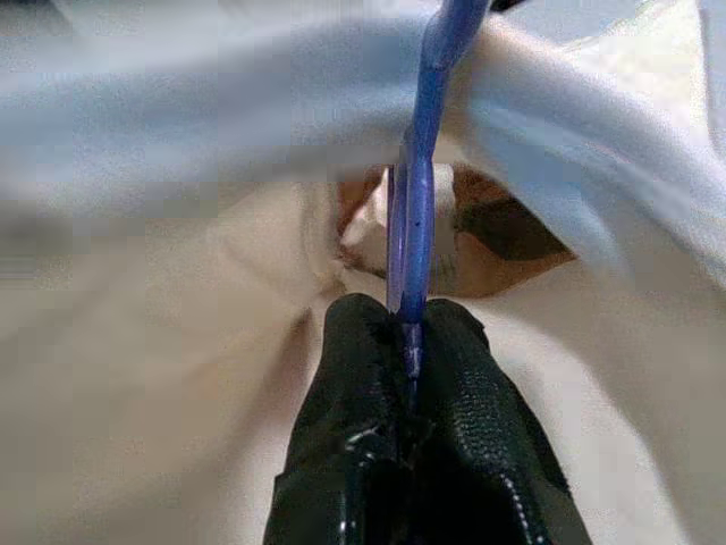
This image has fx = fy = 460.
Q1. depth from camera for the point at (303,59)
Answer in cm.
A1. 8.2

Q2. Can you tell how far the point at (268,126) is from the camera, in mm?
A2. 87

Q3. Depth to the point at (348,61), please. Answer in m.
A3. 0.081

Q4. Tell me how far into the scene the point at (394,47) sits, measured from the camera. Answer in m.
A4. 0.078

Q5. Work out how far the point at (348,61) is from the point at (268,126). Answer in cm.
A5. 1.9

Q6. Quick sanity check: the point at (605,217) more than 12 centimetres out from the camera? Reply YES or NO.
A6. NO.

